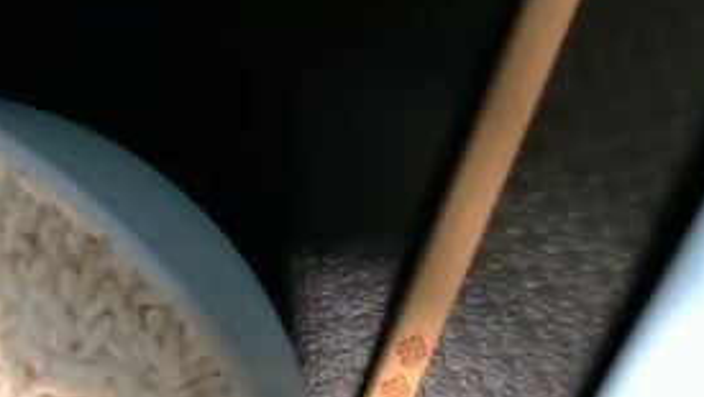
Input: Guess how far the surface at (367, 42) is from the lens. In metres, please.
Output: The surface at (367, 42) sits about 0.122 m away.
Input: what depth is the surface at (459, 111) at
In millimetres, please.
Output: Maybe 124 mm.
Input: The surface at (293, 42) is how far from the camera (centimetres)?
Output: It's roughly 12.2 cm from the lens.
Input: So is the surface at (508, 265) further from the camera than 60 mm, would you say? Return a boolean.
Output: True
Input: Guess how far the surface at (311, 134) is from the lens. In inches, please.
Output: Roughly 4.9 in.
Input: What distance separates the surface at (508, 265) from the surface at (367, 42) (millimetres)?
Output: Looks like 40 mm.
